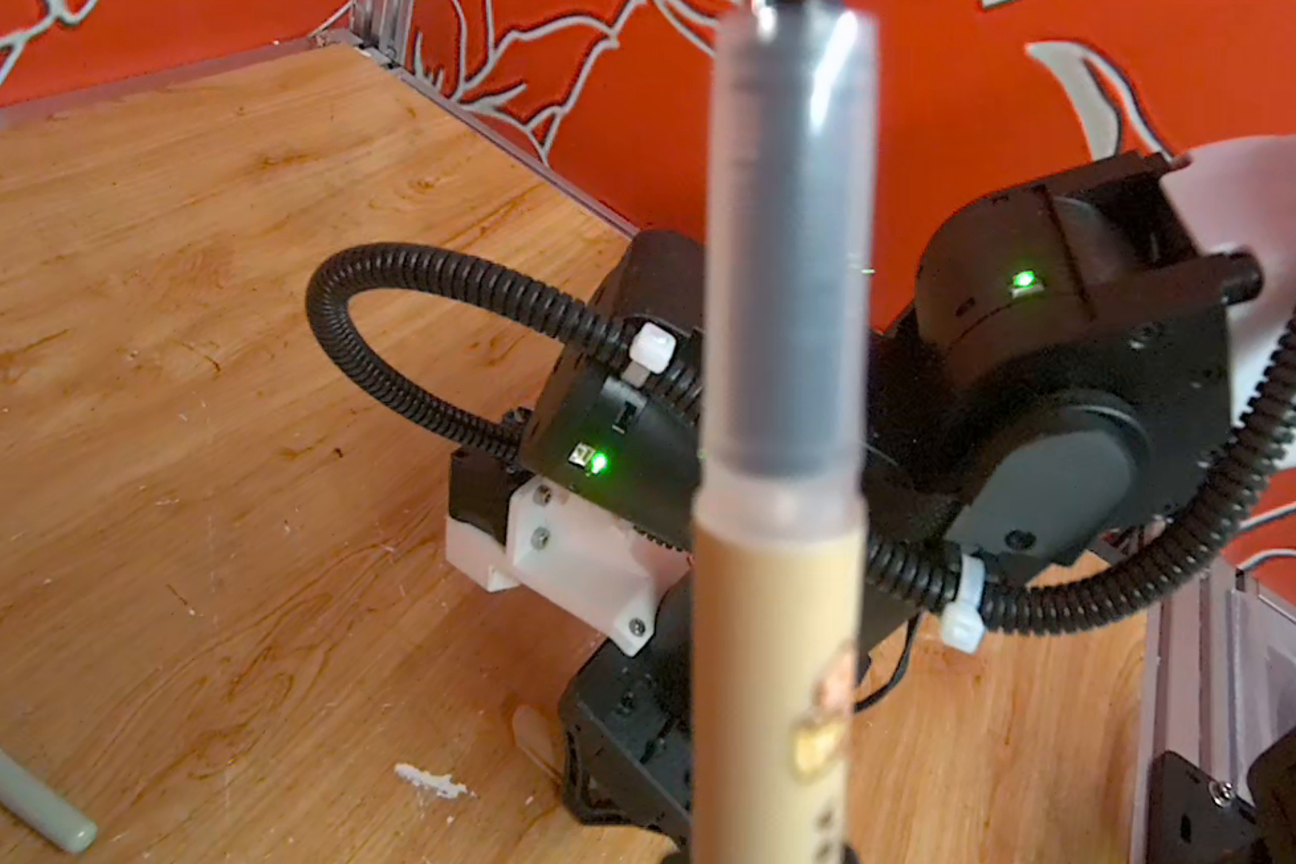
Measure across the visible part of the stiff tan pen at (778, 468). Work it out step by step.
True size ≈ 1.1 cm
Endpoints: (702, 467), (859, 471)
Size in the image = √((859 − 702)² + (471 − 467)²) = 157 px
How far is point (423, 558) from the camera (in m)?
0.41
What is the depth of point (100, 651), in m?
0.33
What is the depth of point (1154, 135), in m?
0.57
